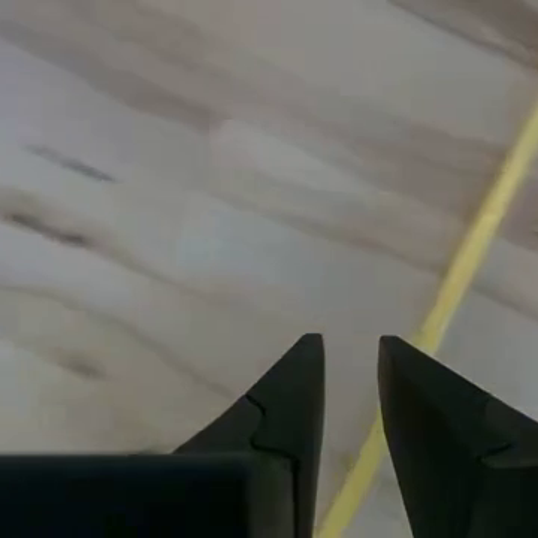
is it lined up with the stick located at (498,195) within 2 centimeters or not nope
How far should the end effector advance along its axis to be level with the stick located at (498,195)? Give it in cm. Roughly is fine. about 4 centimeters
